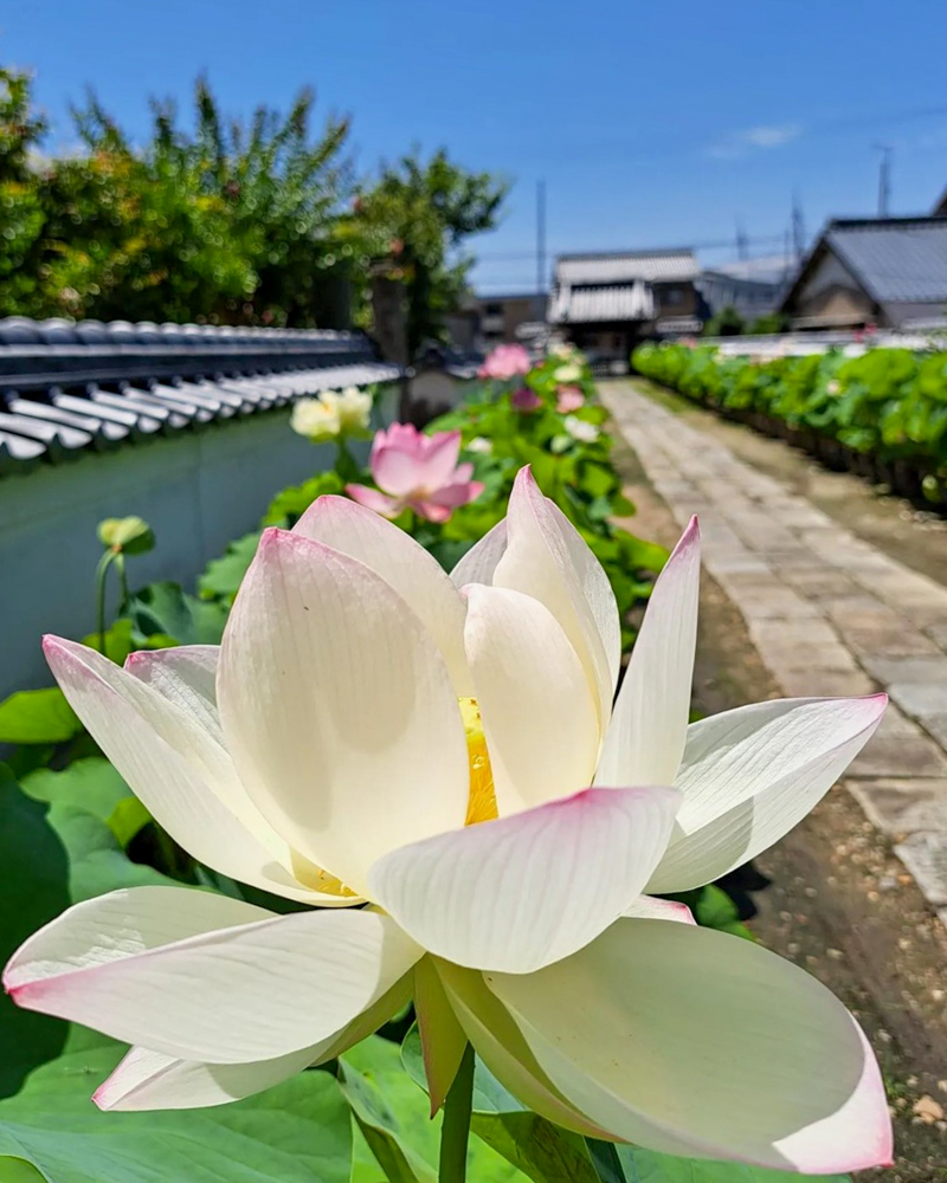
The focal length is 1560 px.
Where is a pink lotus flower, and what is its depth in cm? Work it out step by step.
Pixel: (417, 474)
Edges: (346, 485), (482, 483)
Apparent size = √((482 - 346)² + (485 - 483)²) = 136 px
Physical size ≈ 18.0 cm
Distance from the camera = focal length · physical size / apparent size = 1560 · 18.0 / 136 = 206.5 cm
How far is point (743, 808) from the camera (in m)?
0.921
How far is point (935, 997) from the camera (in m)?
1.992
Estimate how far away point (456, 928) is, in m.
0.866
